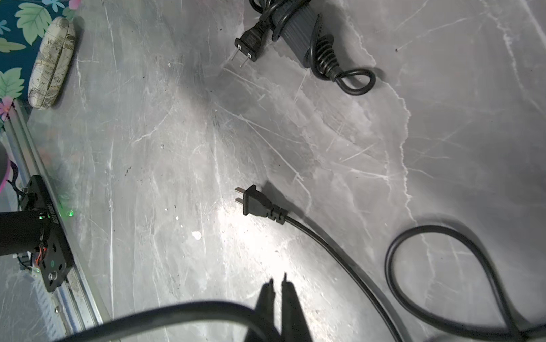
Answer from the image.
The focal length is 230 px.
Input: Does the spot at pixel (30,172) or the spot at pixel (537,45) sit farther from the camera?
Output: The spot at pixel (30,172)
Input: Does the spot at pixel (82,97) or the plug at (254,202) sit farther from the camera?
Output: The spot at pixel (82,97)
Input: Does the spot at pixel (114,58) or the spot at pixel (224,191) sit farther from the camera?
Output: The spot at pixel (114,58)
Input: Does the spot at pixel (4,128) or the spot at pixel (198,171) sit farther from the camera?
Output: The spot at pixel (4,128)
